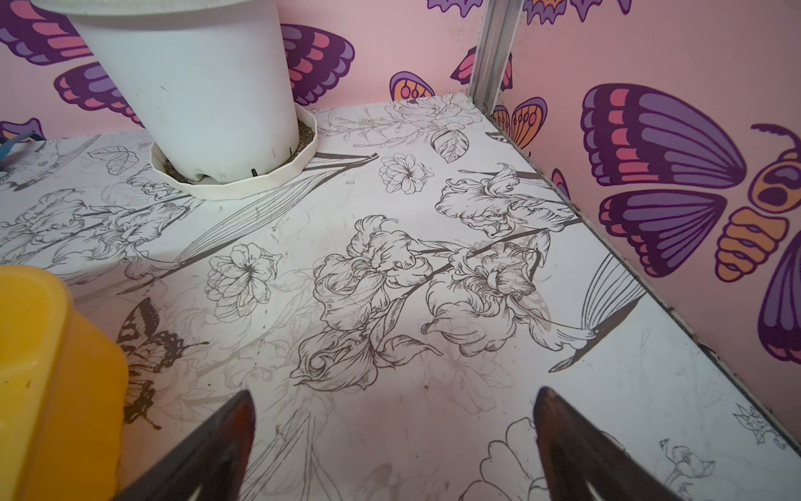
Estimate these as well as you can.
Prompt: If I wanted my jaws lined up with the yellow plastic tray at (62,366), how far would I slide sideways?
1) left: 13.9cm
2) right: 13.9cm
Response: 1

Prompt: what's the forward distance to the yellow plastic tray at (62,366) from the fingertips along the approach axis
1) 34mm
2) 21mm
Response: 2

